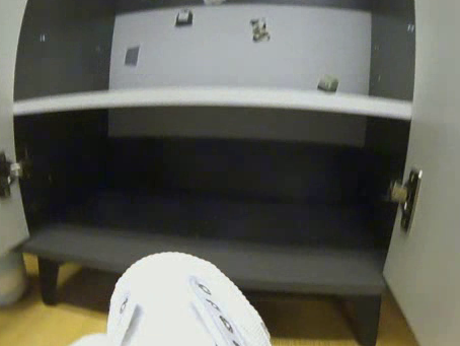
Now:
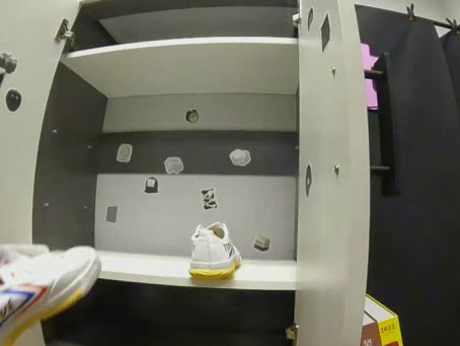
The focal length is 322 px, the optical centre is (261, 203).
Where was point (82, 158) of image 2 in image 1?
[98, 1]
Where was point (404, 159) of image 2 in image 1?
out of view
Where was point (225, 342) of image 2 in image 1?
[281, 218]
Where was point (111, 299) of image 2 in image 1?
[128, 169]
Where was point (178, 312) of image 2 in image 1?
[216, 181]
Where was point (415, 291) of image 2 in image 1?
out of view
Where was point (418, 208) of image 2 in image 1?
out of view
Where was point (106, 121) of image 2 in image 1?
out of view
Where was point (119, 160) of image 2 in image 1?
out of view
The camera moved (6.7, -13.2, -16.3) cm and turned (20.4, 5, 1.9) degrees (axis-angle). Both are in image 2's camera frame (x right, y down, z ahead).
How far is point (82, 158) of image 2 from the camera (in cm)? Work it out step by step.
In image 1: (98, 1)
Lens distortion: too large to triangulate
Estimated depth ≈ 67.5 cm
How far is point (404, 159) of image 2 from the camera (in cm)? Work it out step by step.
In image 1: out of view, so can't triangulate
Estimated depth ≈ 92.8 cm
